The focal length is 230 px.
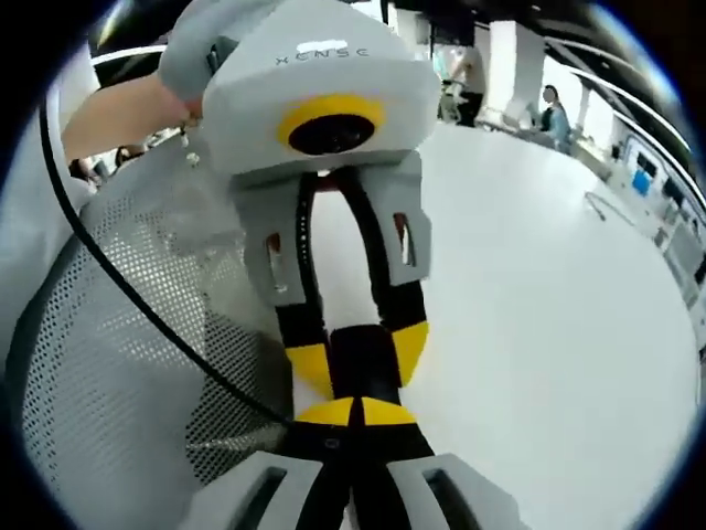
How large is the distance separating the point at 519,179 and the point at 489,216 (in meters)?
0.20

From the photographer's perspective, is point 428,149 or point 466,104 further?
point 466,104

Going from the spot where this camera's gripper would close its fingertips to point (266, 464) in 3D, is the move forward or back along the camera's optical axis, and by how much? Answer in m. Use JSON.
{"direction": "back", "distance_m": 0.079}

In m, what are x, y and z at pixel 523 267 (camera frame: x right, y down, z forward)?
(0.179, -0.019, 0.198)

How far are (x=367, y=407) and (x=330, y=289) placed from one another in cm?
11.5

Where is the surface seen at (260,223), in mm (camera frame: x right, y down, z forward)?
(-40, -27, 94)

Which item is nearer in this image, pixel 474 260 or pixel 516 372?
pixel 516 372

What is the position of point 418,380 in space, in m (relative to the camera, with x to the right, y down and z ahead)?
(0.044, 0.063, 0.143)

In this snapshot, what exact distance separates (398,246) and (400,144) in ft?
0.17

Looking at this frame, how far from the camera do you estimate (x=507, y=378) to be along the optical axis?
0.14m

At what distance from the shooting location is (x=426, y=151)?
0.38m

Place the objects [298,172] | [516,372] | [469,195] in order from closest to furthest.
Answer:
1. [298,172]
2. [516,372]
3. [469,195]

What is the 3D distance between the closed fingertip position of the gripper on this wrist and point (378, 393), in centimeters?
1.1

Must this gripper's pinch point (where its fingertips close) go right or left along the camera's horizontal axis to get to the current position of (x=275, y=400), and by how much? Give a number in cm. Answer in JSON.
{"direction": "left", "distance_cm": 6.6}

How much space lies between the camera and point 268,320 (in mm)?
178

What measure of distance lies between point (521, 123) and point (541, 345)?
9.911ft

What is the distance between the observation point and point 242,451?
114 mm

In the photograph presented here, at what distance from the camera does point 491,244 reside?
8.61 inches

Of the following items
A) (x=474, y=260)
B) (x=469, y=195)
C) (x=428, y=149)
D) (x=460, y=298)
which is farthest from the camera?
(x=428, y=149)

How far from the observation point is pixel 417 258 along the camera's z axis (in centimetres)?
11.0

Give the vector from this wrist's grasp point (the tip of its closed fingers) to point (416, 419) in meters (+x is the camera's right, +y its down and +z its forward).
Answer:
(0.029, 0.029, 0.000)

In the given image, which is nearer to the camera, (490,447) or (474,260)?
(490,447)

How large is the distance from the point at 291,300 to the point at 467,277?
0.518 feet

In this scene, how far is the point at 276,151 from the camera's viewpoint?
0.186ft

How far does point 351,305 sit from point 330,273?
0.04 m

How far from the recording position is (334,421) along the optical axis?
80 mm

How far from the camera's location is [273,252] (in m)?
0.10
